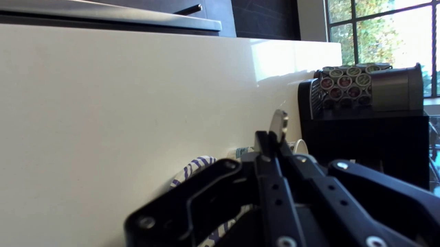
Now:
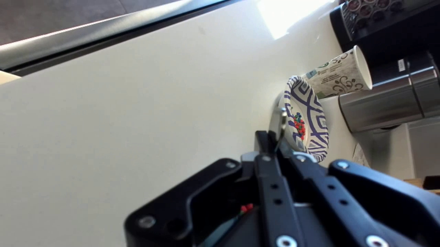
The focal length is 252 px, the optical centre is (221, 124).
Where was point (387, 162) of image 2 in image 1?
out of view
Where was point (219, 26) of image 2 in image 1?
[100, 53]
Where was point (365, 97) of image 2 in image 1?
hidden
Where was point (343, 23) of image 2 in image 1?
[309, 99]
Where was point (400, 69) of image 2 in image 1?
hidden
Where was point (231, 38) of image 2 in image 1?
[119, 76]
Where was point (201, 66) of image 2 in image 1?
[2, 108]
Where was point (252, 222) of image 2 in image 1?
on the gripper
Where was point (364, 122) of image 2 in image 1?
hidden
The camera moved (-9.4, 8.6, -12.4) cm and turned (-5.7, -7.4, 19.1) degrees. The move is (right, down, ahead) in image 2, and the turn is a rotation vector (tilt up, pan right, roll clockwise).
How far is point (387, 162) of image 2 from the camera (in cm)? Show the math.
In image 1: out of view, so can't triangulate
Estimated depth ≈ 77.9 cm
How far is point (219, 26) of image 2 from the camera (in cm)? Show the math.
In image 1: (100, 53)
Lens distortion: small
With the camera's turn undone = (100, 53) rotated by (5.7, 7.4, -19.1) degrees = (115, 68)
Shift in x = 115 − 219 = -104 px
Pixels from centre = 115 − 221 = -106 px
Depth = (focal length × move right − pixels from centre × move ahead) / shift = (252 × (-9.4) − (-106) × (-12.4)) / (-104) = (-2368.8 − 1314.4) / (-104) = -3683.2 / (-104) = 35.4 cm
